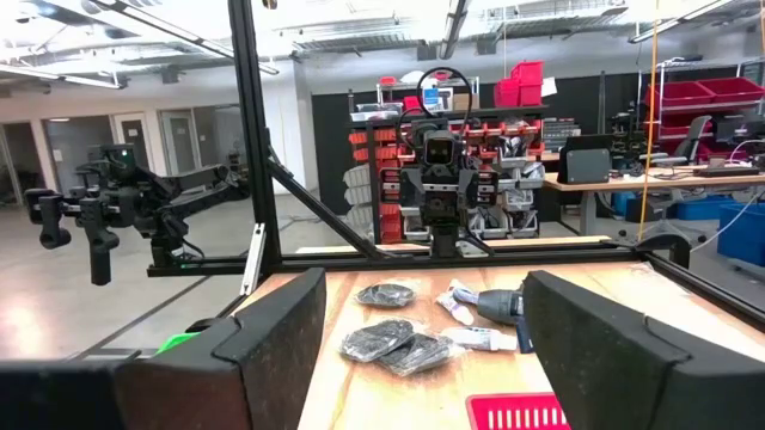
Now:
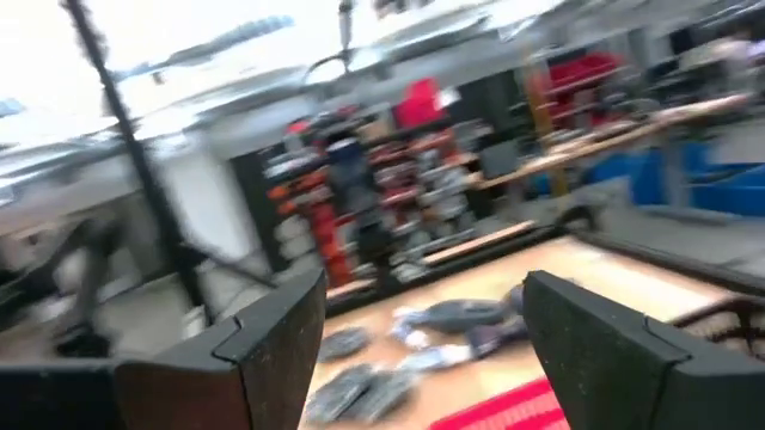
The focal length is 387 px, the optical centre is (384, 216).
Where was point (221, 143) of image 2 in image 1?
[310, 78]
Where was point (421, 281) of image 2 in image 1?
[479, 261]
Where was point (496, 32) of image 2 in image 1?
[630, 29]
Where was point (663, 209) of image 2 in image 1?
[752, 268]
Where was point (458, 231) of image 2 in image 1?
[518, 226]
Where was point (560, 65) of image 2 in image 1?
[686, 81]
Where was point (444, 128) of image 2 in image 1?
[535, 118]
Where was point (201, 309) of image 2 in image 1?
[262, 226]
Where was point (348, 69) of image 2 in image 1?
[454, 34]
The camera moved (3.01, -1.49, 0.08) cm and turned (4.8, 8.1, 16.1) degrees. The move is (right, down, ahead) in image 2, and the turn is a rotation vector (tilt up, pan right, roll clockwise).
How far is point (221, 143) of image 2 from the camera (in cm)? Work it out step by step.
Same point in image 1: (310, 78)
Lens distortion: small
Corrected for the turn = (310, 78) rotated by (-4.8, -8.1, -16.1) degrees = (222, 142)
Disparity in x = 222 - 221 = 1 px, too small to triangulate
Estimated depth ~ 482.4 cm
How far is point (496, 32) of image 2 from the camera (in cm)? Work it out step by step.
Same point in image 1: (630, 29)
Lens distortion: small
Corrected for the turn = (630, 29) rotated by (-4.8, -8.1, -16.1) degrees = (503, 31)
Disparity in x = 503 - 496 = 7 px, too small to triangulate
Estimated depth ~ 484.9 cm
